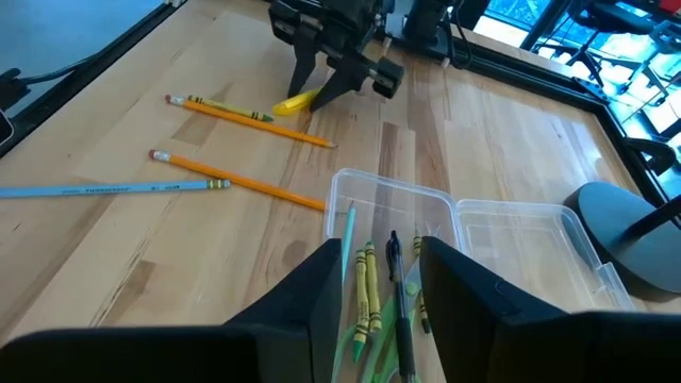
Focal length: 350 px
Locate the orange pencil located at (156, 154) first; is the black click pen located at (394, 250) on its left or right side in the image?
Right.

From the orange pencil located at (156, 154), which vertical direction in the image leads to the black click pen located at (394, 250)? Say up or down.
Down.

Which way must the yellow marker located at (372, 271) move to reach the orange pencil located at (156, 154), left or right?
Left.

Considering only the image's vertical axis, to reach the orange pencil located at (156, 154), which way does the yellow marker located at (372, 271) need to move?
Up.

After a forward step of 8.3 cm, would the gripper's fingertips sit beyond the black click pen located at (394, 250)?
No.

